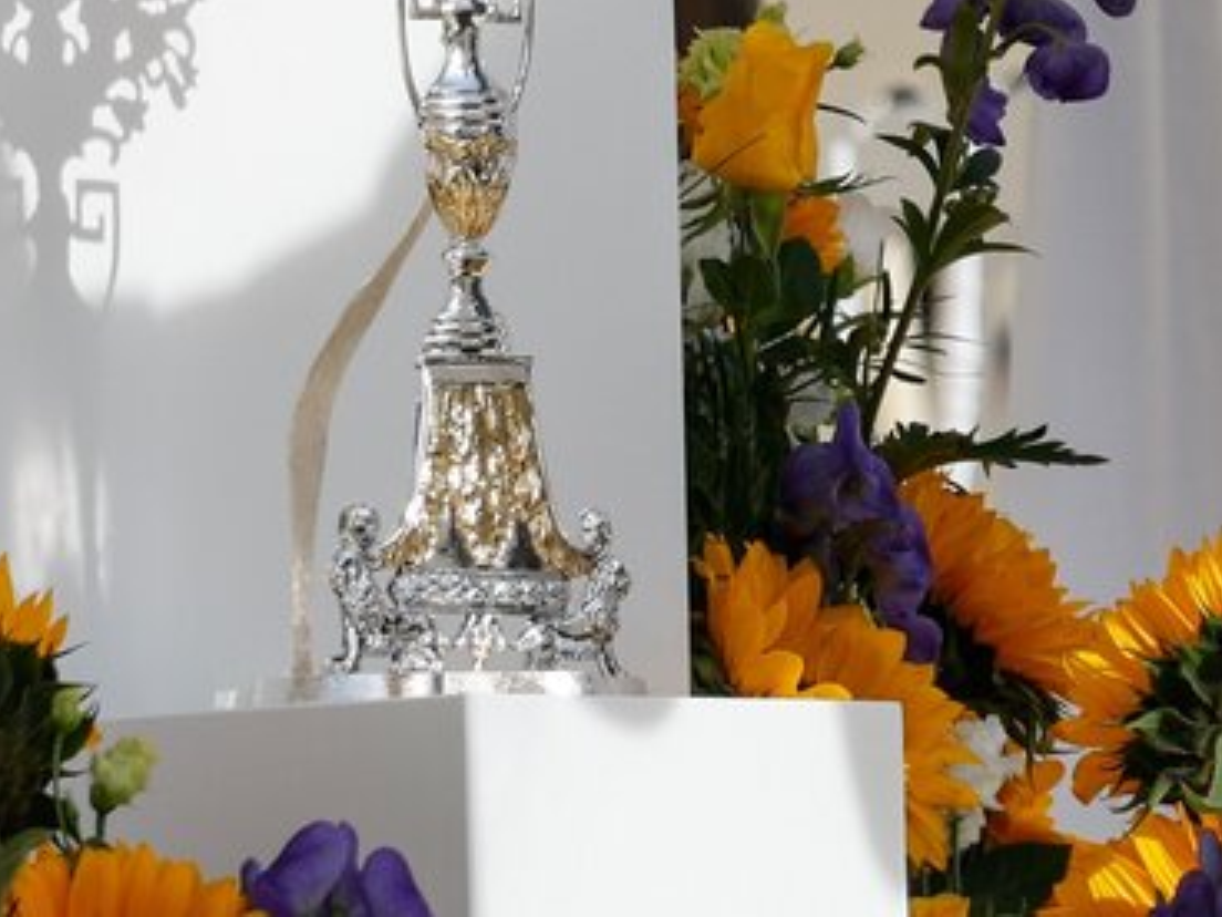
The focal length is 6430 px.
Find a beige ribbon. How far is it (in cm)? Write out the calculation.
Location: (317, 436)
Edges: (290, 679), (420, 197)
Size in pixels = sqrt((420 - 290)**2 + (679 - 197)**2) = 499 px
Actual size ~ 17.5 cm
Depth = focal length * actual size / size in pixels = 6430 * 17.5 / 499 = 225.5 cm
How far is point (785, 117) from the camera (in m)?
2.62
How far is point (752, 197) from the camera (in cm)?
263.7
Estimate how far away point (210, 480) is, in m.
2.33
